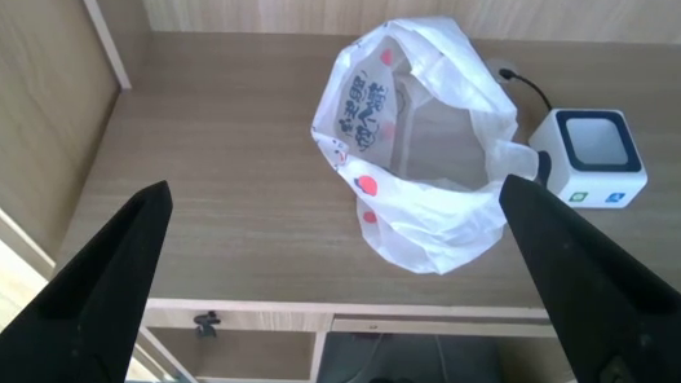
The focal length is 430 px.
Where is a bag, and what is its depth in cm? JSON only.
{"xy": [424, 164], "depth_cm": 55.2}
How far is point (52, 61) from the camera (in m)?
0.486
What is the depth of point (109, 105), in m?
0.614
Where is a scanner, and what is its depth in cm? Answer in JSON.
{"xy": [591, 158], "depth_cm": 49.7}
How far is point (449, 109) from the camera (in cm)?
59.4
